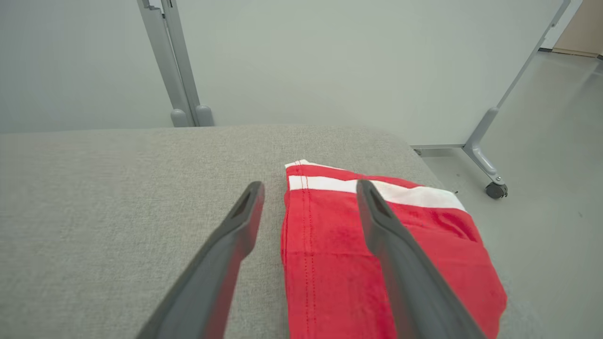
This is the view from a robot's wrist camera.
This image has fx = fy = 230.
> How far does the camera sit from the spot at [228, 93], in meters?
0.597 m from the camera.
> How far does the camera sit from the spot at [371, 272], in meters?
0.140 m from the camera.
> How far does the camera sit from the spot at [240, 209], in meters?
0.089 m from the camera.
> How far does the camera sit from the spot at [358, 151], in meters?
0.291 m from the camera.
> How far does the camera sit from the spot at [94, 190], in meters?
0.203 m from the camera.
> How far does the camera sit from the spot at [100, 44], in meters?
0.469 m from the camera.
